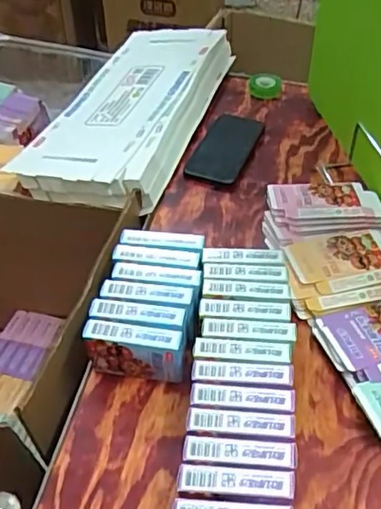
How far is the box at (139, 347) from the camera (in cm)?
55.6
